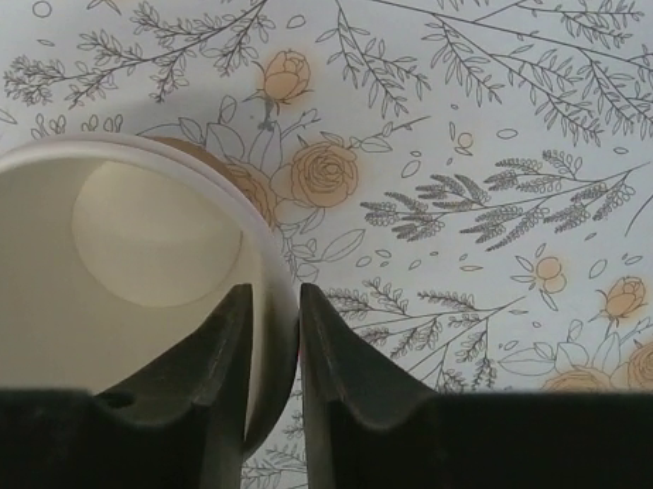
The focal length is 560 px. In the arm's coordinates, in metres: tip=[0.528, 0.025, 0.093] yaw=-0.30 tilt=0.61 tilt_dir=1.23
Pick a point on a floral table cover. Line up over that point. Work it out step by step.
Floral table cover: at (460, 85)
Where the gripper would land: (275, 298)
Offset right in the picture: about 0.070 m
Offset up in the picture: about 0.054 m
Picture right, in the arm's axes = (cos(yaw), sin(yaw)) = (cos(-0.30), sin(-0.30)) = (0.955, -0.296)
Picture up, in the arm's axes = (-sin(yaw), cos(yaw)) = (0.296, 0.955)
Move = offset right * picture right + offset up * picture up = 0.070 * (0.955, -0.296) + 0.054 * (0.296, 0.955) = (0.083, 0.031) m
Goal = tip + move = (0.528, 0.025) + (0.083, 0.031) = (0.611, 0.056) m
Length of the move = sqrt(0.083^2 + 0.031^2) = 0.089 m
Lined up before the move (within 0.02 m)? 0.089 >= 0.02, so no
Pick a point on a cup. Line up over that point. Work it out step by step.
Cup: at (77, 255)
Where the gripper would land: (275, 298)
Offset right in the picture: about -0.065 m
Offset up in the picture: about 0.001 m
Picture right, in the arm's axes = (cos(yaw), sin(yaw)) = (cos(-0.30), sin(-0.30)) = (0.955, -0.296)
Picture up, in the arm's axes = (-sin(yaw), cos(yaw)) = (0.296, 0.955)
Move = offset right * picture right + offset up * picture up = -0.065 * (0.955, -0.296) + 0.001 * (0.296, 0.955) = (-0.062, 0.020) m
Goal = tip + move = (0.528, 0.025) + (-0.062, 0.020) = (0.466, 0.045) m
Length of the move = sqrt((-0.062)^2 + 0.020^2) = 0.065 m
Lined up before the move (within 0.02 m)? 0.065 >= 0.02, so no
